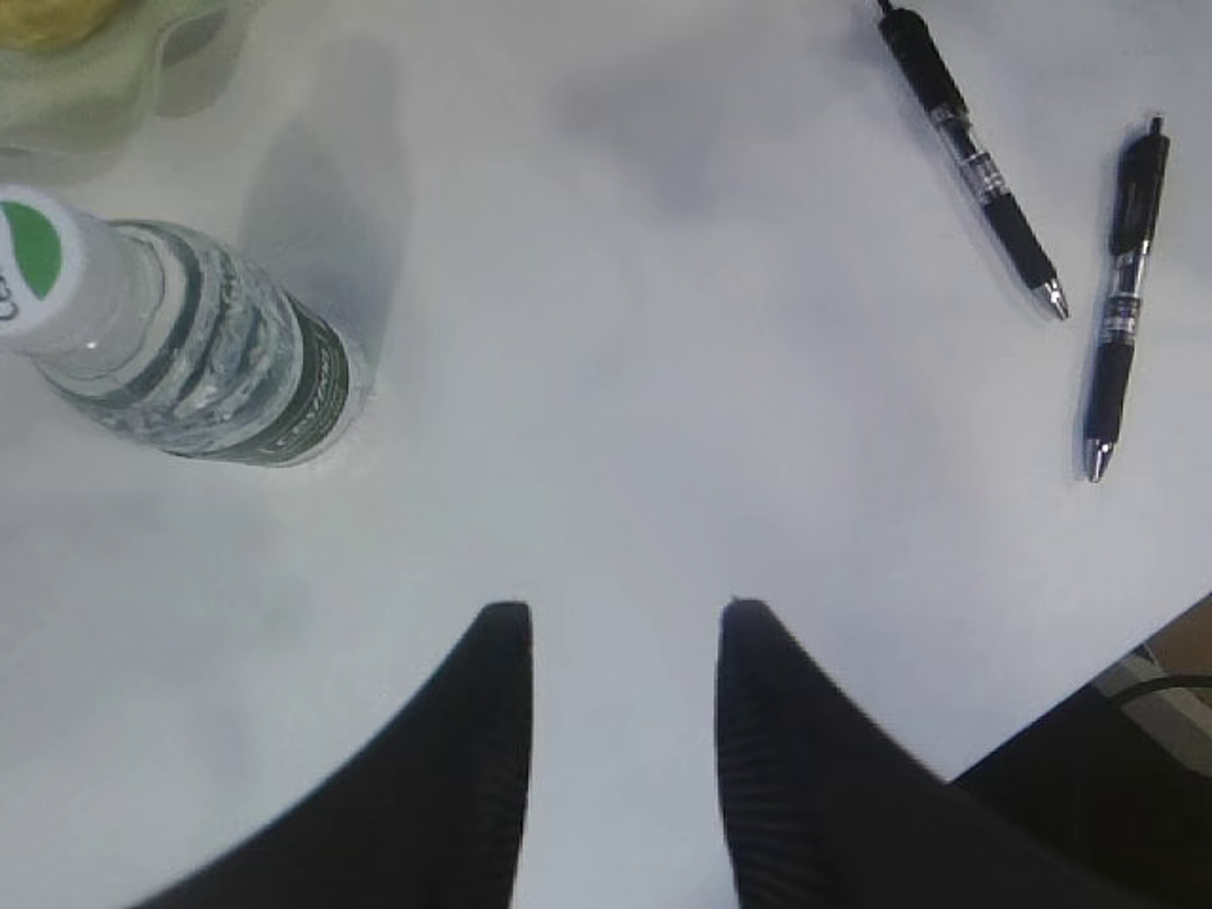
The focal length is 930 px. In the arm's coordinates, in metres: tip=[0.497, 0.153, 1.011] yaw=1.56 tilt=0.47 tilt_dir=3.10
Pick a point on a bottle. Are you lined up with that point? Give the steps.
Bottle: pixel (161, 332)
Where the gripper would land: (606, 567)
Gap right in the image ~ -0.109 m
Gap up in the image ~ 0.063 m
Image right, in the arm's axes = (cos(yaw), sin(yaw)) = (cos(1.56), sin(1.56)) = (0.011, 1.000)
Image up, in the arm's axes = (-sin(yaw), cos(yaw)) = (-1.000, 0.011)
Move = gap right * image right + gap up * image up = -0.109 * (0.011, 1.000) + 0.063 * (-1.000, 0.011) = (-0.064, -0.108) m
Target = tip + move = (0.497, 0.153) + (-0.064, -0.108) = (0.433, 0.045) m
Length of the move = sqrt((-0.064)**2 + (-0.108)**2) = 0.126 m
Lined up (within 0.02 m)? 0.126 >= 0.02, so no
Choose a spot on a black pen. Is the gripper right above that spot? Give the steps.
Black pen: pixel (1142, 165)
Where the gripper would land: (606, 567)
Gap right in the image ~ 0.210 m
Gap up in the image ~ 0.158 m
Image right, in the arm's axes = (cos(yaw), sin(yaw)) = (cos(1.56), sin(1.56)) = (0.011, 1.000)
Image up, in the arm's axes = (-sin(yaw), cos(yaw)) = (-1.000, 0.011)
Move = gap right * image right + gap up * image up = 0.210 * (0.011, 1.000) + 0.158 * (-1.000, 0.011) = (-0.156, 0.212) m
Target = tip + move = (0.497, 0.153) + (-0.156, 0.212) = (0.341, 0.365) m
Length of the move = sqrt((-0.156)**2 + 0.212**2) = 0.263 m
Lined up (within 0.02 m)? 0.263 >= 0.02, so no
